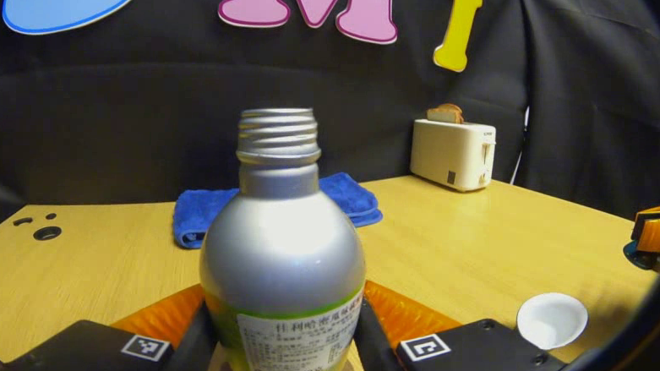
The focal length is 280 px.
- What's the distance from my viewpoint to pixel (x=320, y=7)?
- about 36.3 centimeters
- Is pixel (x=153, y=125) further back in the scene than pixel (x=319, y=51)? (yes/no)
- no
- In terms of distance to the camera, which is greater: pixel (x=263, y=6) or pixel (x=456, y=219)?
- pixel (x=456, y=219)
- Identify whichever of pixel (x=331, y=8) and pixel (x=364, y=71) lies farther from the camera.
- pixel (x=364, y=71)
